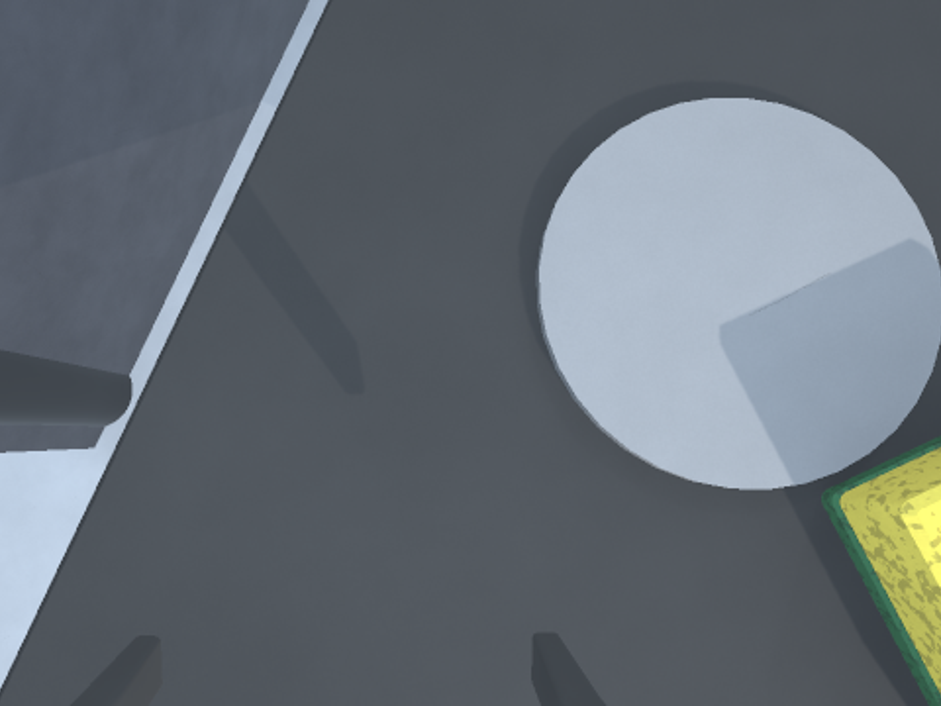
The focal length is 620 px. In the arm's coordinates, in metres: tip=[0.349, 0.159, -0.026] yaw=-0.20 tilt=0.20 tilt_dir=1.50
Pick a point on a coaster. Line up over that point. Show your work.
Coaster: at (740, 293)
Spot straight below the gripper: (362, 608)
Gap right in the image ≈ 0.098 m
Gap up in the image ≈ 0.080 m
Image right, in the arm's axes = (cos(yaw), sin(yaw)) = (cos(-0.20), sin(-0.20)) = (0.980, -0.199)
Image up, in the arm's axes = (-sin(yaw), cos(yaw)) = (0.199, 0.980)
Move = gap right * image right + gap up * image up = 0.098 * (0.980, -0.199) + 0.080 * (0.199, 0.980) = (0.112, 0.059) m
Goal = tip + move = (0.349, 0.159) + (0.112, 0.059) = (0.461, 0.218) m
Length of the move = sqrt(0.112^2 + 0.059^2) = 0.127 m
Already lined up (within 0.02 m)? 0.127 >= 0.02, so no
